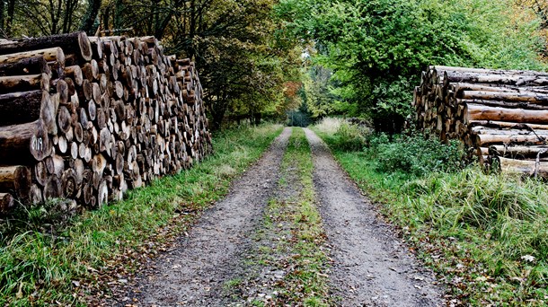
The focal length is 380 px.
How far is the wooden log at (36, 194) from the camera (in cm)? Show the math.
Endpoints: (34, 183), (36, 204)
Physical size ≈ 29.8 cm
Size in the image = √((36 − 34)² + (204 − 183)²) = 21 px
Depth = focal length × physical size / size in the image = 380 × 29.8 / 21 = 539.2 cm
